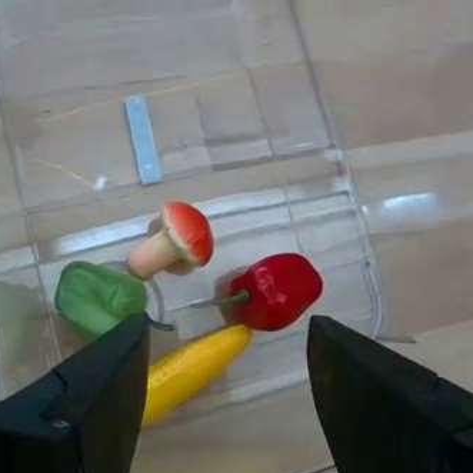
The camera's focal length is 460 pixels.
- Going to the red pepper at 276,290 after the yellow pepper at 183,372, would the gripper head right or left?
- right
- Someone behind the camera is looking at the red pepper at 276,290. Which way should they turn their head to see the mushroom, left or right?
- left
- If the photo were read like a map with north at the top, which of the mushroom or the yellow pepper at 183,372 would be further north?
- the mushroom
